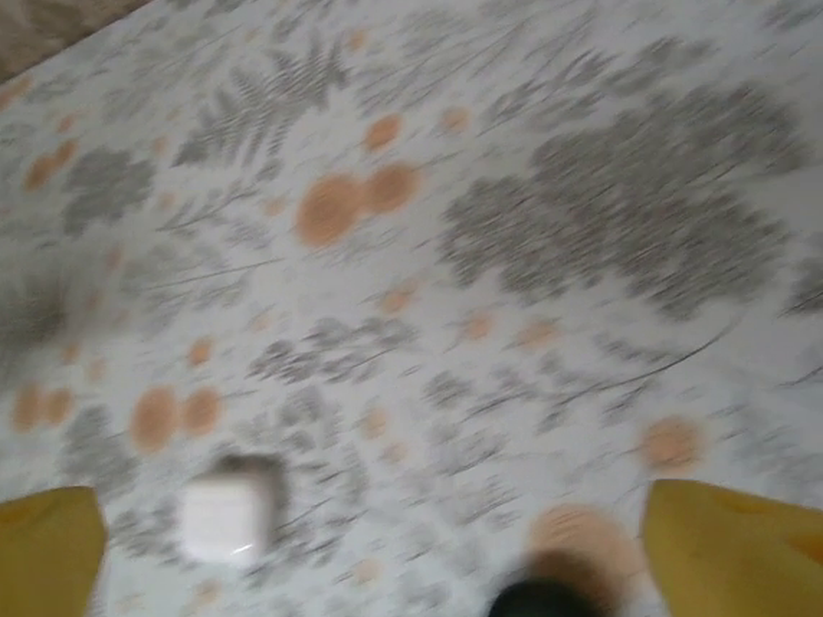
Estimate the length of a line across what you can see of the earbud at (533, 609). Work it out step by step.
Real size ≈ 3.7 cm
Edges: (491, 609), (596, 609)
Size in the image = 596 − 491 = 105 px
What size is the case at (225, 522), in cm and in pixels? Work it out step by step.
Real size ≈ 4.3 cm
Edges: (223, 563), (229, 471)
Size in the image = √((229 − 223)² + (563 − 471)²) = 92 px
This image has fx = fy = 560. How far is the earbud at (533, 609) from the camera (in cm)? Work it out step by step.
Distance = focal length × real size ÷ size in the image = 560 × 3.7 ÷ 105 = 19.7 cm
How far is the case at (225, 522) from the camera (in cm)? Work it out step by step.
Distance = focal length × real size ÷ size in the image = 560 × 4.3 ÷ 92 = 26.2 cm
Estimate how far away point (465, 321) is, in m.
0.268
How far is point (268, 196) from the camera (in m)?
0.364
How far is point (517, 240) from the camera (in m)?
0.267
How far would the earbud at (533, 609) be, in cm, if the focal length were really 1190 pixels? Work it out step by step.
Distance = focal length × real size ÷ size in the image = 1190 × 3.7 ÷ 105 = 41.9 cm
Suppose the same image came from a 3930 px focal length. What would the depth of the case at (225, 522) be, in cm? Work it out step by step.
Distance = focal length × real size ÷ size in the image = 3930 × 4.3 ÷ 92 = 183.7 cm
